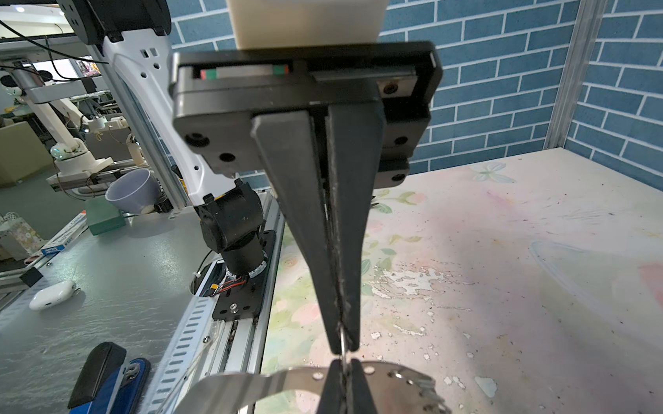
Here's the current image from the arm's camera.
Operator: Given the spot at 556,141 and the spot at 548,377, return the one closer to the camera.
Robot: the spot at 548,377
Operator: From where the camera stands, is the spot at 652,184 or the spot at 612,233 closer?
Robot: the spot at 612,233
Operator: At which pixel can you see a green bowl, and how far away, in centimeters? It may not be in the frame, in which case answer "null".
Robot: null
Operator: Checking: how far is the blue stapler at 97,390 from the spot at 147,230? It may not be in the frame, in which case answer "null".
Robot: 45.1 centimetres
